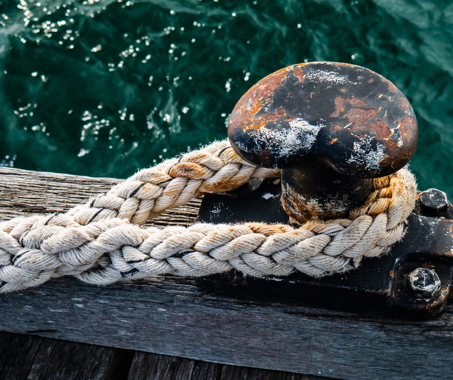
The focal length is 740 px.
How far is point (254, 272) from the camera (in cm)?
120.0
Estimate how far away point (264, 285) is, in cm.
121.9
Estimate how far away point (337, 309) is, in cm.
124.3
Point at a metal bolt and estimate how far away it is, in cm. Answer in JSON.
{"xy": [424, 282], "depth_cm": 118.4}
